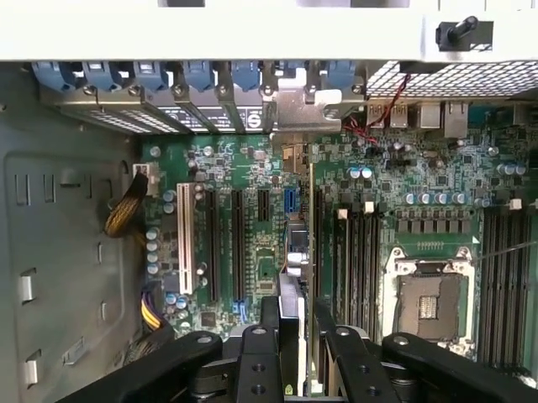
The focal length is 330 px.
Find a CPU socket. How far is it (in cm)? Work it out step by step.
Position in the image: (429, 298)
Endpoints: (383, 300), (473, 300)
Size in the image = 473 - 383 = 90 px
Physical size ≈ 7.6 cm
Depth = focal length · physical size / size in the image = 330 · 7.6 / 90 = 27.9 cm
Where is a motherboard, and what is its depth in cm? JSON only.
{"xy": [253, 210], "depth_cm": 26.4}
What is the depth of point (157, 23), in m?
0.106
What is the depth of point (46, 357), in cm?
15.6
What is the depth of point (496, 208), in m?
0.262
